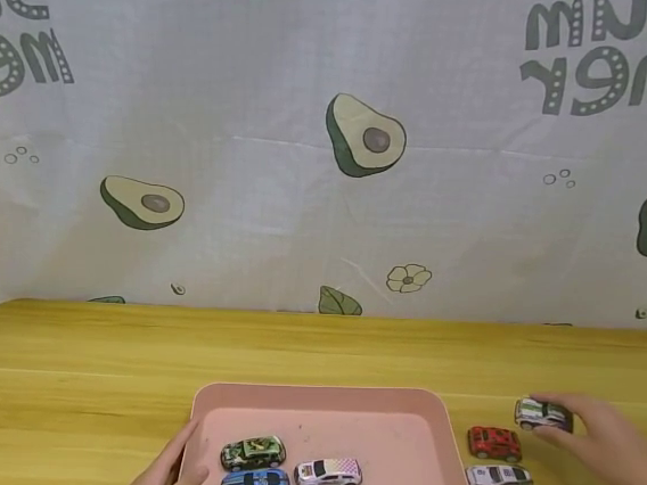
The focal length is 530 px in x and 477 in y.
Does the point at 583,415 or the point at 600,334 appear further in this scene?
the point at 600,334

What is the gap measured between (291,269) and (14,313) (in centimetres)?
39.1

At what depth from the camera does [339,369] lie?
0.630 m

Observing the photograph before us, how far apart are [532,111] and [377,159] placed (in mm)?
163

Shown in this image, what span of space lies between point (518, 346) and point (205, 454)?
419mm

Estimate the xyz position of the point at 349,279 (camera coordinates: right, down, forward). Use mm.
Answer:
(33, 56, 705)

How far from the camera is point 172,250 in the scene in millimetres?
673

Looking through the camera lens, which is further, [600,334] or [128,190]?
[600,334]

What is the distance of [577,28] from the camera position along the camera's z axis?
525mm

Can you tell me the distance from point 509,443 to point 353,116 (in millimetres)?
405

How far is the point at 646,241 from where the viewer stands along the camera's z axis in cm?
65.2

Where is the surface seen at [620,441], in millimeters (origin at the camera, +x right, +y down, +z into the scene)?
(250, 188, 462)

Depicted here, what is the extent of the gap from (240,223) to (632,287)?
0.499 meters

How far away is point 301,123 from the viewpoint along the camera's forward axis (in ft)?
1.886

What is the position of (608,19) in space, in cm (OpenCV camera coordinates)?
(25.6, -22.2, 51.6)

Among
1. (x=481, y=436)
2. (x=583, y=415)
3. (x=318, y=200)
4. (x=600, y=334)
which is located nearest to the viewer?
(x=583, y=415)

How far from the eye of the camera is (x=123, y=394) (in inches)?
23.25

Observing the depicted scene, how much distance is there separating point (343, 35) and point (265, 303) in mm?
385

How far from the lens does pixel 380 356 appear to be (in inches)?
26.11

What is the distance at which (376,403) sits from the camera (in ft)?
1.943

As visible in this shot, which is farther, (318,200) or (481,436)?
(318,200)

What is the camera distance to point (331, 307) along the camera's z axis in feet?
2.414

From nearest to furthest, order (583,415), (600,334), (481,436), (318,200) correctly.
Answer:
1. (583,415)
2. (481,436)
3. (318,200)
4. (600,334)
